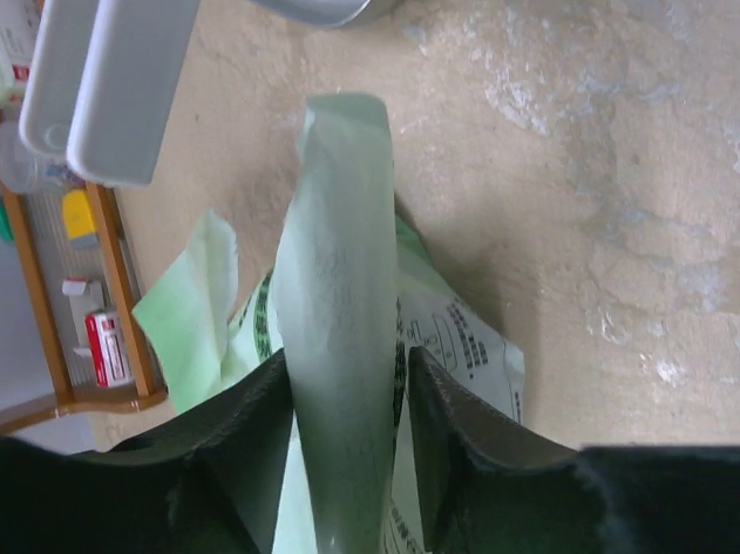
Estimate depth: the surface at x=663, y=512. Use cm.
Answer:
Approximately 3 cm.
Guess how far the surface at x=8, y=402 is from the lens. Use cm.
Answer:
Depth: 51 cm.
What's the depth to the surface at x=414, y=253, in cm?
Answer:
Roughly 26 cm.
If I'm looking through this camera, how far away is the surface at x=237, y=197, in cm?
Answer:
Roughly 35 cm.
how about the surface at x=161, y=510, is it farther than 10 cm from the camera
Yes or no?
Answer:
no
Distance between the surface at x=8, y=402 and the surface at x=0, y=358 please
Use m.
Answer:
Straight line: 0.05 m.
